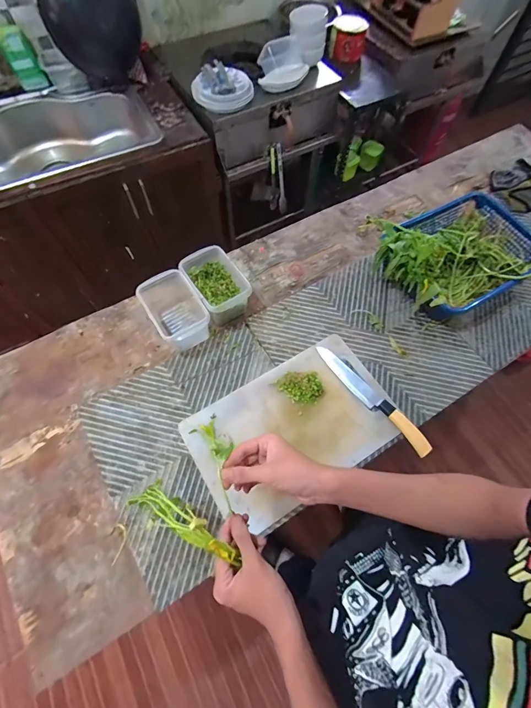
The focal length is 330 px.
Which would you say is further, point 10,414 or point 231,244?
point 231,244

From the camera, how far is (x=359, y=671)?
1.103 feet

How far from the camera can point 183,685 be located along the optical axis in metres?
1.188

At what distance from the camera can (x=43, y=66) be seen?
1201 mm

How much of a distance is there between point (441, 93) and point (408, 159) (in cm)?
52.6

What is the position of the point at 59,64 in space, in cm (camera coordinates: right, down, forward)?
(-76.4, -107.1, 121.0)

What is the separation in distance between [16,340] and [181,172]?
1103 mm

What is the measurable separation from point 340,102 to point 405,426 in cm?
134.8

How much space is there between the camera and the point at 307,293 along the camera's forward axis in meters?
0.792

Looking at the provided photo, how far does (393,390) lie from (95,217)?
1235 millimetres

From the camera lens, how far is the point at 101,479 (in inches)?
24.12

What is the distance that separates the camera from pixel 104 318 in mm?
766

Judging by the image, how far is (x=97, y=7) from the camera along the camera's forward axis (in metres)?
1.071

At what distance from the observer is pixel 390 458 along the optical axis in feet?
4.962

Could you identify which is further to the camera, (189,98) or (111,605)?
(189,98)

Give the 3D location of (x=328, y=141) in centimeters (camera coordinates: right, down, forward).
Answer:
(28.8, -96.8, 149.1)

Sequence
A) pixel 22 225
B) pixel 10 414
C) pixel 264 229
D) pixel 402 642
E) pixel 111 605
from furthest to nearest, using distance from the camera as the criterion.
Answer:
pixel 264 229, pixel 22 225, pixel 10 414, pixel 111 605, pixel 402 642

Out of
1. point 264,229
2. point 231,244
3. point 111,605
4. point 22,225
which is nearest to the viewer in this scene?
point 111,605

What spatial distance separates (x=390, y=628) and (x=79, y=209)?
1.452 metres

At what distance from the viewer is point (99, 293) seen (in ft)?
5.030

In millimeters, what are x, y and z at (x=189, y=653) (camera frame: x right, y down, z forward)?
(-285, 1122, 1224)

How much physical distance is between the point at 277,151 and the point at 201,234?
46.3 cm

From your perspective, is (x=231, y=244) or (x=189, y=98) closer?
(x=189, y=98)
